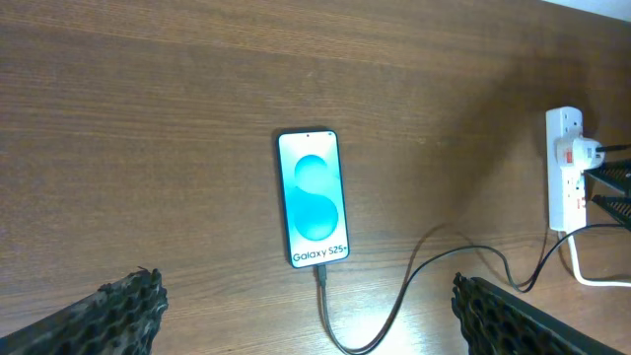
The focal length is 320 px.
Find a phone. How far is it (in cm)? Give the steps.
Position in the image: (316, 231)
Edges: (306, 133), (320, 263)
Span in pixels = sqrt((320 - 306)^2 + (263 - 133)^2) = 131 px
Real span ≈ 15.6 cm
Depth = focal length * real span / span in pixels = 320 * 15.6 / 131 = 38.1 cm
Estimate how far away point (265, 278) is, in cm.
36.7
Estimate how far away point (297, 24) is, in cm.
39.3
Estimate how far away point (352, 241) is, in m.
0.408
